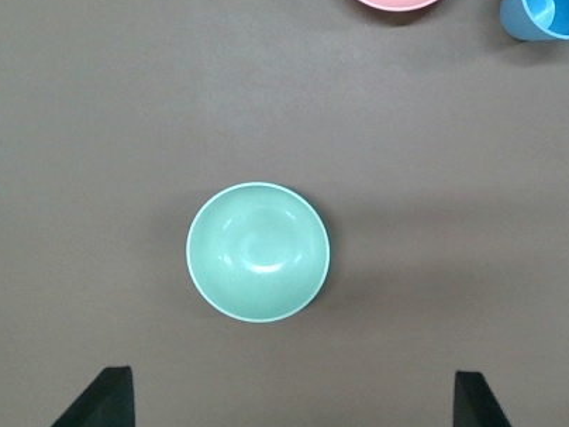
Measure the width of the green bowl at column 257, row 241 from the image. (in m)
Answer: I'd put it at 0.136 m.
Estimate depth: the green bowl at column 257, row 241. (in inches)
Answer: Estimated at 21.9 in.
